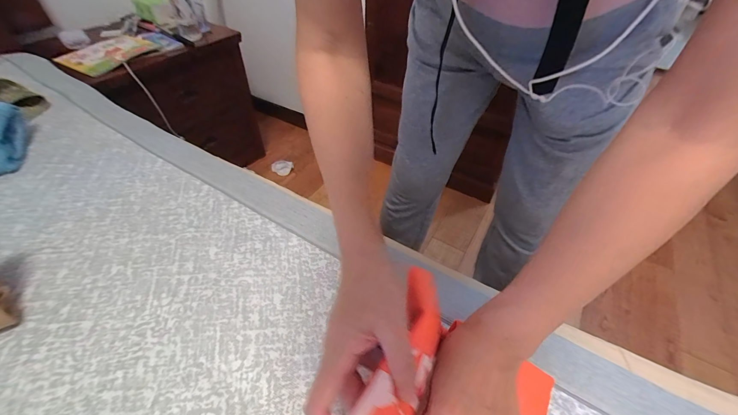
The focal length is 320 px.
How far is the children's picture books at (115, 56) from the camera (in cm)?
100.5
